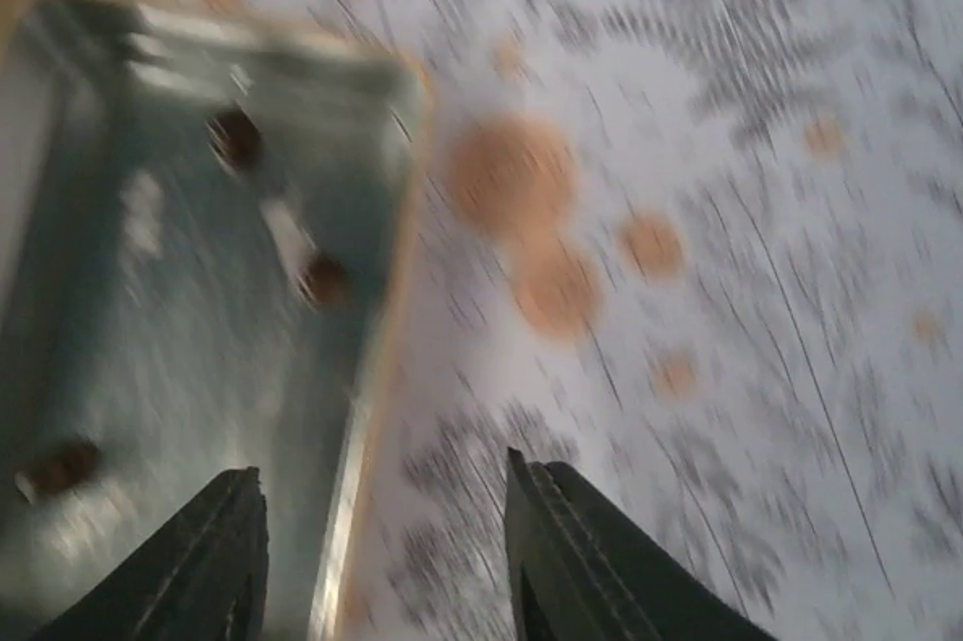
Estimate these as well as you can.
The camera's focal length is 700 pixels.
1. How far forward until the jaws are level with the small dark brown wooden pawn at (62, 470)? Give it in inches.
About 3.2 in
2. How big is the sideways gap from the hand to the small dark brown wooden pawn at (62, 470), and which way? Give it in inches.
3.9 in to the left
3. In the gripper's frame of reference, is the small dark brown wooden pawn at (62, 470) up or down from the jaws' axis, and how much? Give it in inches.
2.8 in down
